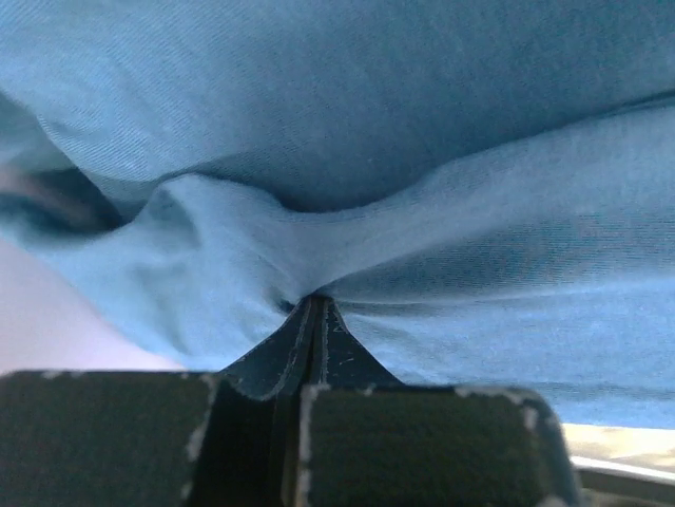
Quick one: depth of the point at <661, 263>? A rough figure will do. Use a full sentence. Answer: The distance from the camera to the point at <661, 263> comes out to 10 cm.
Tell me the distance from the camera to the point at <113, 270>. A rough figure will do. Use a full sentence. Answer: From the lens, the point at <113, 270> is about 17 cm away.
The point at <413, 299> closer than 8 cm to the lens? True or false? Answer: False.
